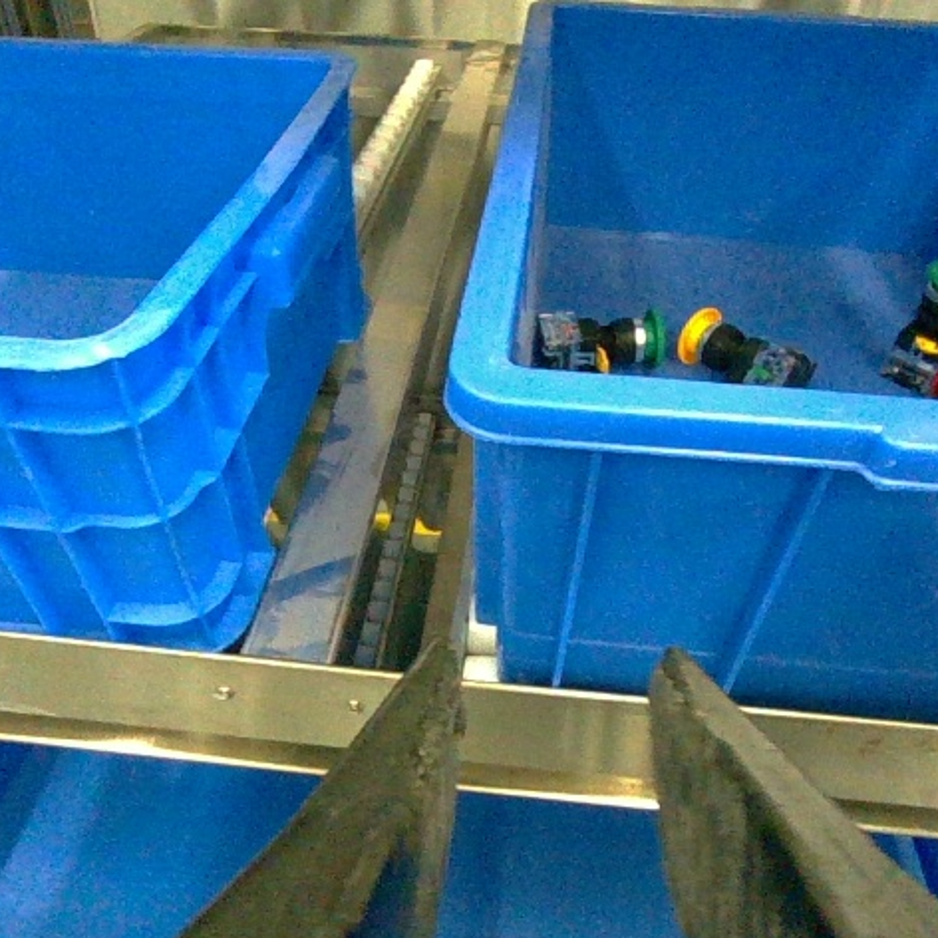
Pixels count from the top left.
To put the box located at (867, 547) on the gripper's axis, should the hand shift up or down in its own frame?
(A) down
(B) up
(A) down
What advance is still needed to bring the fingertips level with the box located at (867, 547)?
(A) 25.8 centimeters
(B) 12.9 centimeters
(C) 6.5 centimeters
(B) 12.9 centimeters
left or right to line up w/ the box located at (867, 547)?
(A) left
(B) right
(B) right
